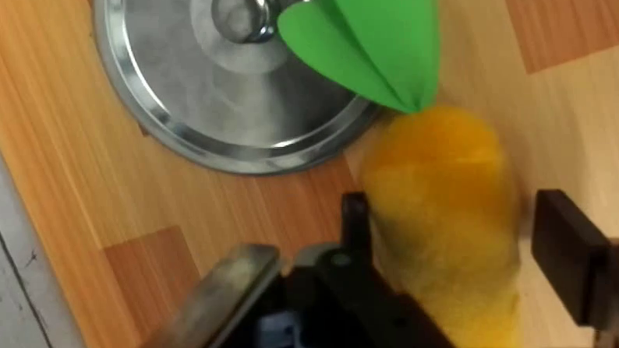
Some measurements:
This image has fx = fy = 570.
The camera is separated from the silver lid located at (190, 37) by 18.4 cm.
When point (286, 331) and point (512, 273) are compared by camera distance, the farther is point (512, 273).
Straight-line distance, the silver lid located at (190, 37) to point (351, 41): 5.4 cm.
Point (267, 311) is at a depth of 11.5 cm.
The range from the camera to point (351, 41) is 16.4 cm.
